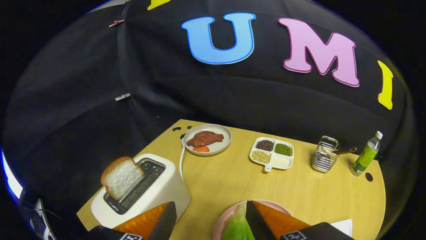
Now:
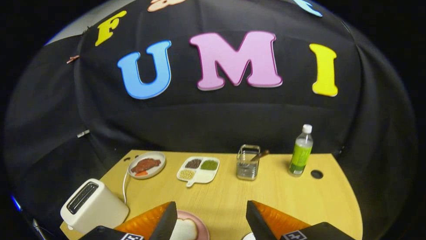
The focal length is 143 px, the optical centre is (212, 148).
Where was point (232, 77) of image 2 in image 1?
[319, 66]
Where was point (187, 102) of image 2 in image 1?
[267, 78]
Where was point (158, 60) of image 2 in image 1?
[239, 28]
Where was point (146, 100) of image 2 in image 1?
[216, 67]
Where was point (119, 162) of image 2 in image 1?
[167, 131]
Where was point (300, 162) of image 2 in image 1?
[365, 163]
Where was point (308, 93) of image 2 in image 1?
[374, 101]
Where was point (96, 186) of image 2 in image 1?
[160, 166]
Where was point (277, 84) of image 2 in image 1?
[355, 85]
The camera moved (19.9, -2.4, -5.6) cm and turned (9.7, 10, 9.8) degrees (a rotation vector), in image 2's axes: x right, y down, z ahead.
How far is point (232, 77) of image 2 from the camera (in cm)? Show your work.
Match in image 1: (319, 66)
Lens distortion: too large to triangulate
Depth: about 51.3 cm
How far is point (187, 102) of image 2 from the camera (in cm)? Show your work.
Match in image 1: (267, 78)
Lens distortion: too large to triangulate
Depth: about 61.9 cm
